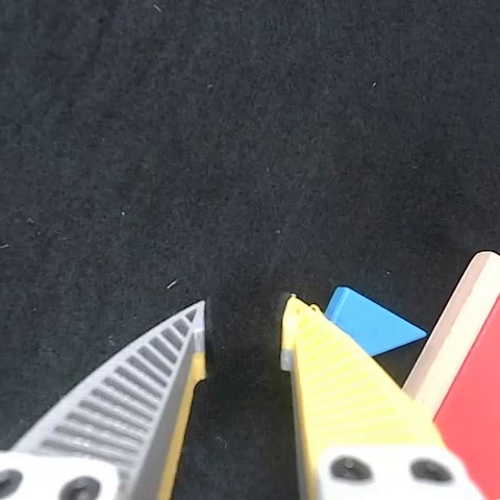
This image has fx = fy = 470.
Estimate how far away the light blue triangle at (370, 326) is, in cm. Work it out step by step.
Physical size ≈ 2.9 cm
Edges: (329, 302), (403, 346)
Size in the image = sqrt((403 - 329)^2 + (346 - 302)^2) = 86 px
Depth = focal length * physical size / size in the image = 470 * 2.9 / 86 = 15.8 cm
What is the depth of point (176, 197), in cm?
15.4
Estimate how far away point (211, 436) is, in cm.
15.1
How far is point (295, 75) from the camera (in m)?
0.165
